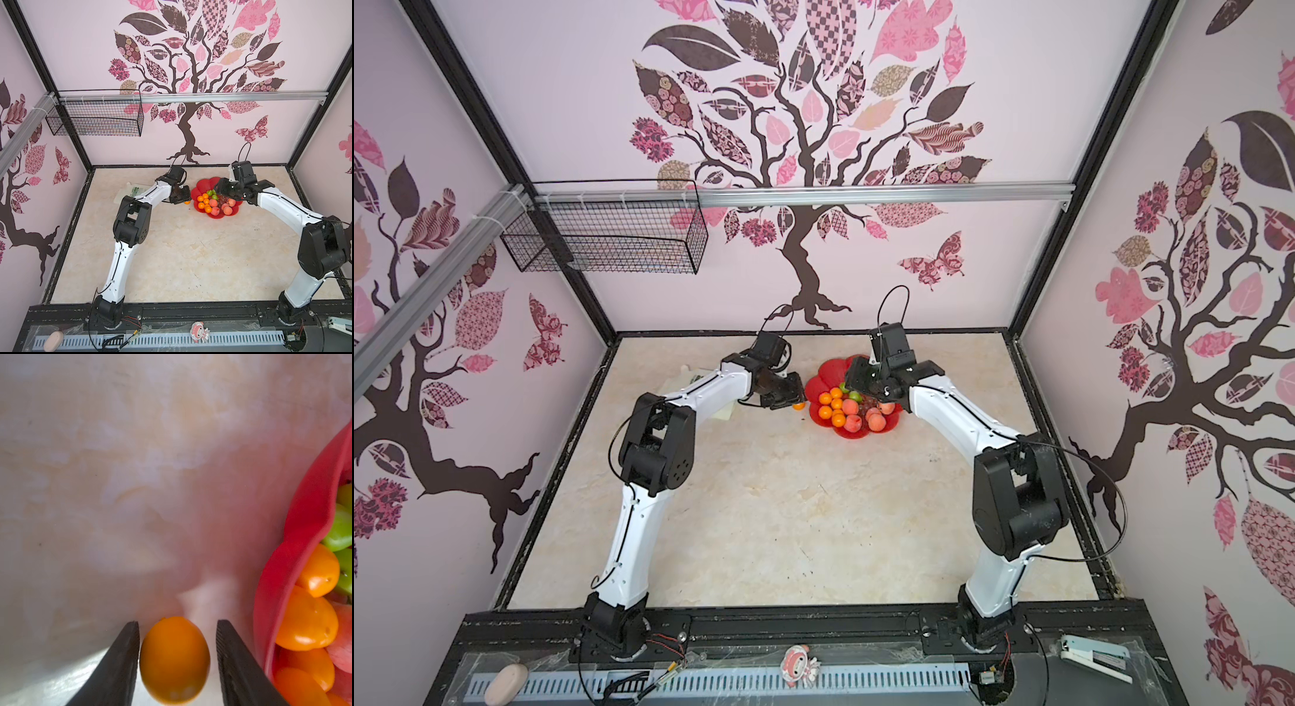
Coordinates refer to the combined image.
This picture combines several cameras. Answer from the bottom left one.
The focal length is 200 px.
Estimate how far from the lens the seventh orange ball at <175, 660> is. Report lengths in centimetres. It's roughly 8.2 centimetres from the lens.
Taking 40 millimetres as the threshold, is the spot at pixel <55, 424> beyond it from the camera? Yep.
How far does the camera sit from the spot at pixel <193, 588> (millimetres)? Its depth is about 114 millimetres.
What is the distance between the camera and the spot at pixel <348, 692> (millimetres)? Close to 139 millimetres.
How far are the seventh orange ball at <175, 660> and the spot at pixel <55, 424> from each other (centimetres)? It comes to 10.1 centimetres.
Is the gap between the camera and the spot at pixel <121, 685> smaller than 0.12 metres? Yep.
